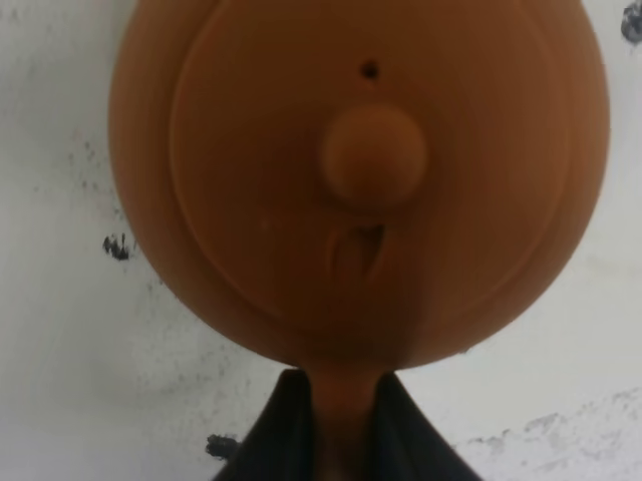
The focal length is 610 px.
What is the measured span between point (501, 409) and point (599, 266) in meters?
0.047

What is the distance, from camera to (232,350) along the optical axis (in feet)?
0.535

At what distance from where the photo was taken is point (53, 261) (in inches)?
6.13

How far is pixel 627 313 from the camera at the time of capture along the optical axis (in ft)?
0.548

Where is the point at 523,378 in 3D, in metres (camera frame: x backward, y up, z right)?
(-0.170, -0.039, 0.056)

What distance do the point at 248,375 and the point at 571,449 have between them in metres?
0.094

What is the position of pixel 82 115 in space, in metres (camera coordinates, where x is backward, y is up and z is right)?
(-0.149, 0.029, -0.058)

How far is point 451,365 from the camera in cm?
16.8

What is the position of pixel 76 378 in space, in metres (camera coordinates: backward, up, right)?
(-0.162, -0.037, -0.064)

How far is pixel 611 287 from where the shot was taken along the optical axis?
0.165 m

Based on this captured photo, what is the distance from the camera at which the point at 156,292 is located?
15.9 cm

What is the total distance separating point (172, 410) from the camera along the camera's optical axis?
16.6cm

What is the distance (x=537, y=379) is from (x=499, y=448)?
0.075ft

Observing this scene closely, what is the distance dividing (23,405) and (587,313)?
153 mm

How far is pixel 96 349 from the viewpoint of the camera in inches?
6.34

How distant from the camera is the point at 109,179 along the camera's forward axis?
0.499 feet

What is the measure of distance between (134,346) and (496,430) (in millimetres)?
102

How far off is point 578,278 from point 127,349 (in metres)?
0.121
